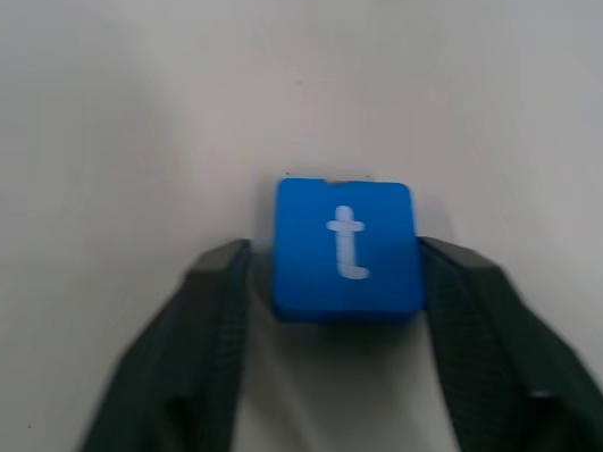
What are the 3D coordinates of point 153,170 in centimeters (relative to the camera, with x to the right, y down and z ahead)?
(-3.8, -1.4, 11.7)

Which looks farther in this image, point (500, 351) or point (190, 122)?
point (190, 122)

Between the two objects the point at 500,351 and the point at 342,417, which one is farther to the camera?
the point at 342,417

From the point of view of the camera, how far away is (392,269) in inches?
3.82

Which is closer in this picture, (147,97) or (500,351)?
(500,351)

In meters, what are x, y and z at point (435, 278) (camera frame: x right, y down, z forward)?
(0.027, 0.011, 0.091)

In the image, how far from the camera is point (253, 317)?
0.100 metres

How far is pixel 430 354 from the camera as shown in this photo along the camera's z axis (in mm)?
95

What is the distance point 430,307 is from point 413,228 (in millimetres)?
19

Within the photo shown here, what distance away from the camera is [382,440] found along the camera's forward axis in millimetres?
90

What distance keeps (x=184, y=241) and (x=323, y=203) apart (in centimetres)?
3.5

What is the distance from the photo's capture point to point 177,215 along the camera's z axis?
0.367 feet

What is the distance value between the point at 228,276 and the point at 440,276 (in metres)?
0.041

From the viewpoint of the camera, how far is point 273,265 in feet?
0.316

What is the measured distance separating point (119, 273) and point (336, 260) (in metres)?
0.050

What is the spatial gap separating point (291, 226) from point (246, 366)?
3.1 centimetres

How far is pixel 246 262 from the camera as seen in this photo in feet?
0.330

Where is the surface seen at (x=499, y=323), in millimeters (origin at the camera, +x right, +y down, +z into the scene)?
(30, 15, 68)

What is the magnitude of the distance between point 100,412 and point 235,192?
6.3 centimetres

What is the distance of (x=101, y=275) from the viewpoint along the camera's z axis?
0.104 m

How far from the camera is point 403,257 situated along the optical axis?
99 mm
